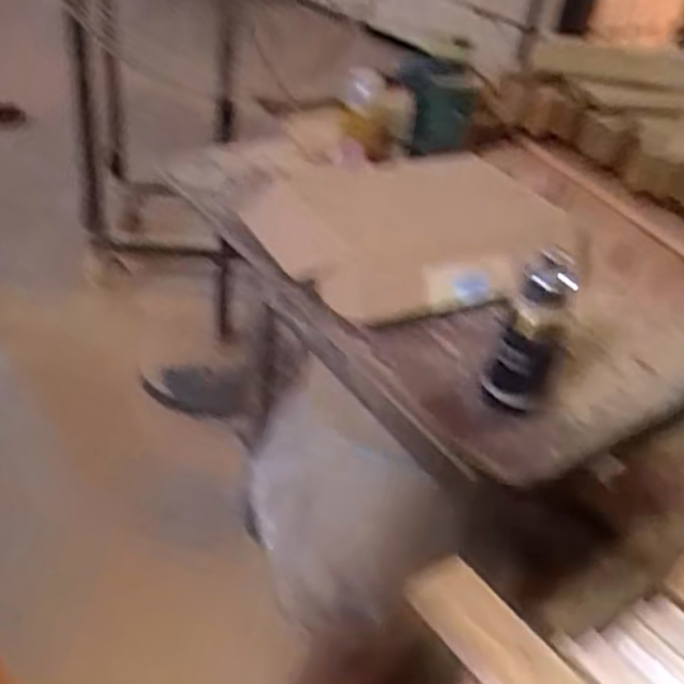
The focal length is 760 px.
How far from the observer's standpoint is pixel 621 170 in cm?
121.4

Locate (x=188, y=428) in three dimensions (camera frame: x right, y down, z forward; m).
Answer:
(-0.388, 0.218, 1.914)

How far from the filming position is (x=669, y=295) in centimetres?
111.7

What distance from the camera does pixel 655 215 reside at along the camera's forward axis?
3.725 ft

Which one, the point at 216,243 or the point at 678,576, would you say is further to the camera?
the point at 216,243

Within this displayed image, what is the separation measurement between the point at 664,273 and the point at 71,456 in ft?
5.092

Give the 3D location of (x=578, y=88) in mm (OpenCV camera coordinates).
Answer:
(372, -399, 1196)

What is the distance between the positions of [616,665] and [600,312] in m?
0.673

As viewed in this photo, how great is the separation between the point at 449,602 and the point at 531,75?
3.258 ft

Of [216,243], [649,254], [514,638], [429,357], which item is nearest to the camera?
[514,638]

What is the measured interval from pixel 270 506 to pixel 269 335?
2.666 ft

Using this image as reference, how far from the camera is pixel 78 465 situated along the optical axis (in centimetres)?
200.3

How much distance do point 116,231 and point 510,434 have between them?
1952 millimetres

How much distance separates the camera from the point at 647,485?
129.2 cm

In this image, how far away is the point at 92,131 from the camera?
259.1 cm

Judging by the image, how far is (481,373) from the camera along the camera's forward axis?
2.881ft

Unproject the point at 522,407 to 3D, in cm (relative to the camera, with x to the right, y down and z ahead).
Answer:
(20.2, 7.4, 85.0)

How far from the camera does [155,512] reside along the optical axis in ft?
5.996

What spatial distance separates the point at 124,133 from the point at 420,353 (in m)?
1.756

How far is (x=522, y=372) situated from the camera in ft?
2.740

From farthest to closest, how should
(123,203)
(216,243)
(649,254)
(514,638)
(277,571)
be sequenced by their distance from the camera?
(123,203) → (216,243) → (277,571) → (649,254) → (514,638)

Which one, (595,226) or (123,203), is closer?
(595,226)

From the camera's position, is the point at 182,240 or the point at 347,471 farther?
the point at 182,240
